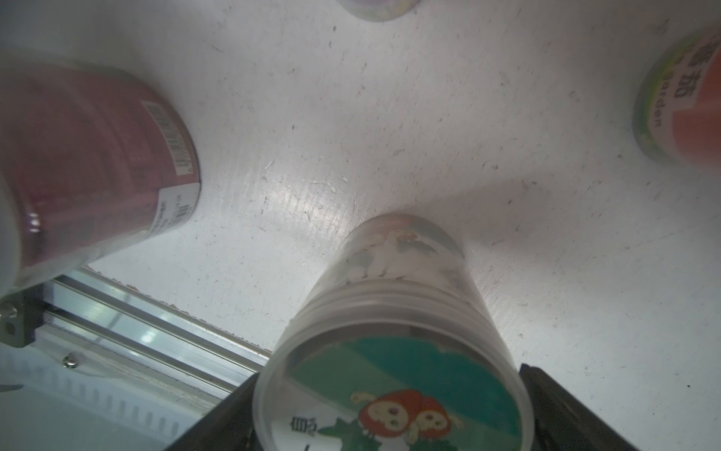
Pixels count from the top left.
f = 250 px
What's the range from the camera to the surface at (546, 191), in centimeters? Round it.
I'd estimate 13 centimeters.
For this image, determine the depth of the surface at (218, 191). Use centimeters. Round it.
I'd estimate 14 centimeters.
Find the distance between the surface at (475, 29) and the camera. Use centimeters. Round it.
The camera is 11 centimeters from the surface at (475, 29).
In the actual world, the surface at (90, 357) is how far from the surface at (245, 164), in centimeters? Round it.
Somewhere around 19 centimeters.
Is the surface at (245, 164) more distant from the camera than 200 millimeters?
no
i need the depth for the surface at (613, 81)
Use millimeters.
Somewhere near 117 millimeters.
